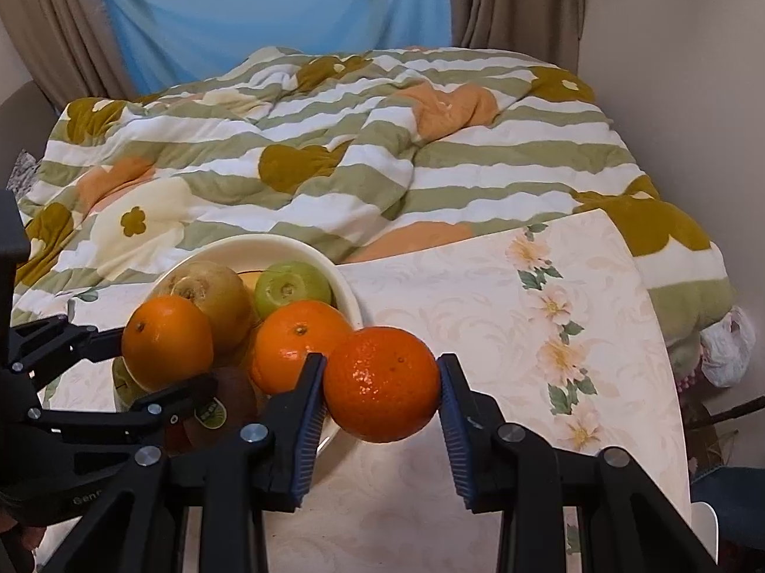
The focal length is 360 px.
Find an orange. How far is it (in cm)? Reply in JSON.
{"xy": [380, 377], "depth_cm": 10.0}
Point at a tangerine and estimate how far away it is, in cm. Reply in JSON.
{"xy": [302, 327], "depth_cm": 18.2}
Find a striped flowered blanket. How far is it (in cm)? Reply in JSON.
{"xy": [367, 155], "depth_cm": 58.5}
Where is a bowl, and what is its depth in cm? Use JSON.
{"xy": [250, 253], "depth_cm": 28.3}
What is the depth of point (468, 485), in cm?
6.7
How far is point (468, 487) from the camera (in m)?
0.066
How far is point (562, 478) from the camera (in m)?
0.063
